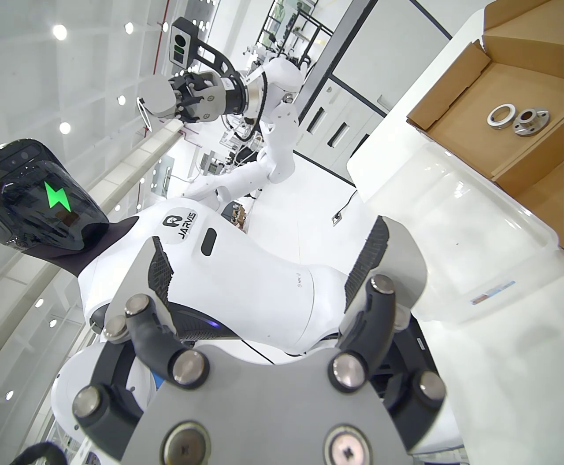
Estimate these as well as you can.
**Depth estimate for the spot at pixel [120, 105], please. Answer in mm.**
Close to 3910 millimetres.

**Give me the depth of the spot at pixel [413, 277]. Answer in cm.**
The camera is 7.6 centimetres from the spot at pixel [413, 277].

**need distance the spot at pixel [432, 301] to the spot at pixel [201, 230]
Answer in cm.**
About 46.2 centimetres apart.

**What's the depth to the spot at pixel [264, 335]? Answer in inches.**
Roughly 17.4 inches.

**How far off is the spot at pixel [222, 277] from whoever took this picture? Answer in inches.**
The depth is 15.4 inches.

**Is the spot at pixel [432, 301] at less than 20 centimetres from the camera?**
no

